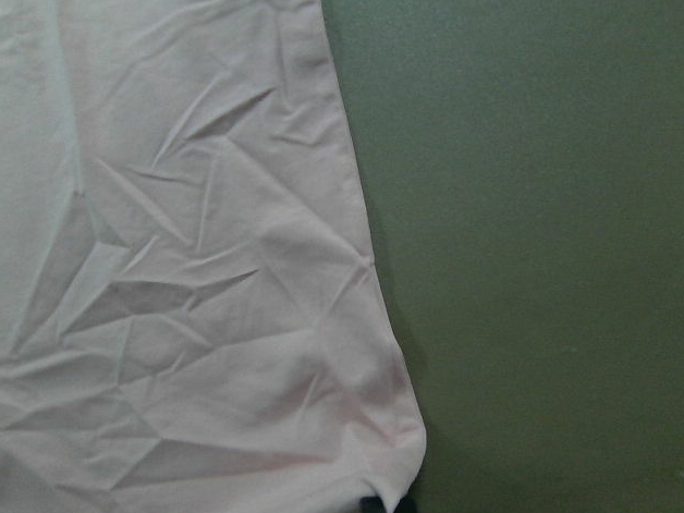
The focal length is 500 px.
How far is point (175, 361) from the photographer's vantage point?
0.204m

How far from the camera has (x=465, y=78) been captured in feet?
0.652

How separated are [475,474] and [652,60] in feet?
0.564

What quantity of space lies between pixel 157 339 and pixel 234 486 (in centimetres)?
6.6

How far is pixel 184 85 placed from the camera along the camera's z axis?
210 millimetres

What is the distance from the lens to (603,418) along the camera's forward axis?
0.186 metres

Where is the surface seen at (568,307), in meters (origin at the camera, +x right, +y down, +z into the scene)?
(0.085, 0.019, 0.190)

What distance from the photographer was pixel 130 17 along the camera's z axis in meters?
0.215

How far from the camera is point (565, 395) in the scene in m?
0.188

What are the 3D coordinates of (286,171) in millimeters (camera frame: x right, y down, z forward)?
(-22, -34, 204)

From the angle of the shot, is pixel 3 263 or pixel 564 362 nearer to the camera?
pixel 564 362

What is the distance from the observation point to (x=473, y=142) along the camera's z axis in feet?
0.646

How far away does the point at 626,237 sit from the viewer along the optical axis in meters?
0.189

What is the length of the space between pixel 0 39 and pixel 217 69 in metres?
0.100

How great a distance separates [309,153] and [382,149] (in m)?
0.029

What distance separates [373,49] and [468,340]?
12.2 cm

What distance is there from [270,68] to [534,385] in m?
0.163

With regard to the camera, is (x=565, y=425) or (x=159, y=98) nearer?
(x=565, y=425)

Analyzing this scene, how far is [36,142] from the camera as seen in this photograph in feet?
0.708

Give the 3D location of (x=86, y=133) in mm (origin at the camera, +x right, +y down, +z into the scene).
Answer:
(-108, -52, 214)
